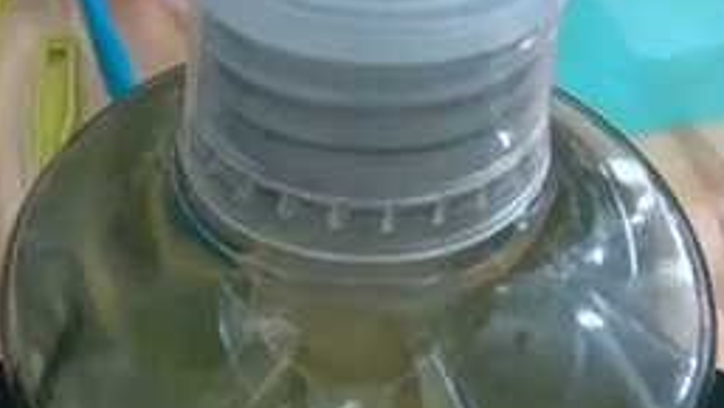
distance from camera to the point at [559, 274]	3.1 inches
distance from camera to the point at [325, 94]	2.5 inches
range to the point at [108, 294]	3.0 inches
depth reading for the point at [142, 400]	2.8 inches
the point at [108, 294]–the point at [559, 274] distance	1.5 inches
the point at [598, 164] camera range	3.4 inches
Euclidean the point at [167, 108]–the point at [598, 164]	1.6 inches
